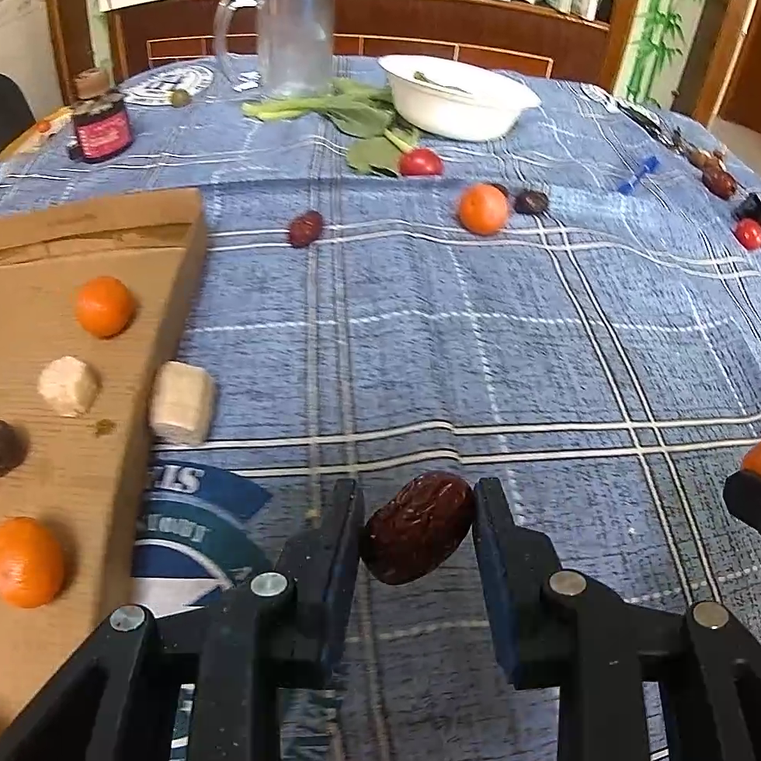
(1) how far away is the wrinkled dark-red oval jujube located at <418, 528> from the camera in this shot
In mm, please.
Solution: About 107 millimetres
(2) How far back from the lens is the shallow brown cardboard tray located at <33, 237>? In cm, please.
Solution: About 24.2 centimetres
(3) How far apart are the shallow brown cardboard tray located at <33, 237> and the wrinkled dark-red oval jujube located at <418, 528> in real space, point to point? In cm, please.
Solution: About 32.6 centimetres
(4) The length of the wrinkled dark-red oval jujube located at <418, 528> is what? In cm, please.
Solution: About 3.3 centimetres
